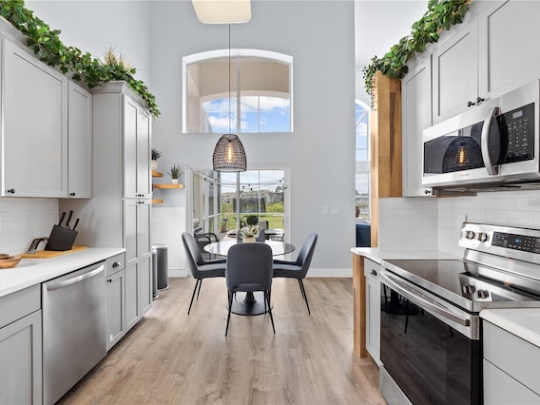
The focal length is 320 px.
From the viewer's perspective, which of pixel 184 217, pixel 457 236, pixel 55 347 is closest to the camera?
pixel 55 347

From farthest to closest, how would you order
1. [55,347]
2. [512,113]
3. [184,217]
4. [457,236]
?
[184,217]
[457,236]
[55,347]
[512,113]

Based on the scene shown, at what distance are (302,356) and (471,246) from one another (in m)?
1.50

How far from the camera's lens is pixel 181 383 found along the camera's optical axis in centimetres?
222

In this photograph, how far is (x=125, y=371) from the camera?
2361mm

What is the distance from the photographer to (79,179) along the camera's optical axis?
2599 millimetres

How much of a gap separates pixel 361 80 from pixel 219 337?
22.6 feet

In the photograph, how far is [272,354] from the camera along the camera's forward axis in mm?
2657

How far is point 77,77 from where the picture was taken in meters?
2.57

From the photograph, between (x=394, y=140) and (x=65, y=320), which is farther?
(x=394, y=140)

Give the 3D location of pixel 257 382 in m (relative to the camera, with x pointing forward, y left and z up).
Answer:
(2.25, 0.09, -1.26)

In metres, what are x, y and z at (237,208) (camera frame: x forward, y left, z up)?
(5.59, 0.58, -0.11)

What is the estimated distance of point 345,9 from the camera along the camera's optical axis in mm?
5337

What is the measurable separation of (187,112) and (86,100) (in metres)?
2.84

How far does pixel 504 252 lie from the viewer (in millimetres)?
1764

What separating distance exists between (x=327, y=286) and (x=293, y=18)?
14.3ft

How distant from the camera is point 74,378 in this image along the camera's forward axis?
2.05 meters

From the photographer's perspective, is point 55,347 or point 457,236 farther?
point 457,236

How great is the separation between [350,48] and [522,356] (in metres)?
5.24

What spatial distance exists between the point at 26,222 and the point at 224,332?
1.92 m

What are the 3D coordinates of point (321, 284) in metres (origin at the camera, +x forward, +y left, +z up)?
(4.89, -0.78, -1.24)

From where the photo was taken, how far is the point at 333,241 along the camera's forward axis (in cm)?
533
